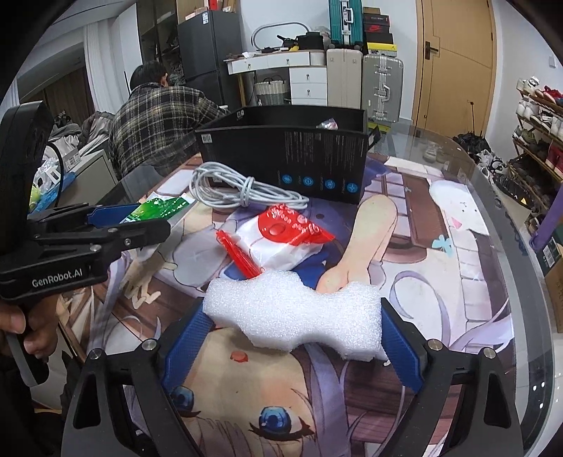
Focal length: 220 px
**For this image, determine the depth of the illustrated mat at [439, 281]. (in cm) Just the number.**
13.9

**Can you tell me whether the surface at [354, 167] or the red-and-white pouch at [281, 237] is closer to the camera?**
red-and-white pouch at [281, 237]

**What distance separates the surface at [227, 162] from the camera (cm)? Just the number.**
21.4

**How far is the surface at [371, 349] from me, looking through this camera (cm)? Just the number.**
8.7

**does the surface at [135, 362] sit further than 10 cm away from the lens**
no

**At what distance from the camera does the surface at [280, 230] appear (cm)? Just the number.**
15.4

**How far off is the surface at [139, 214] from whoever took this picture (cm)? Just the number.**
15.8

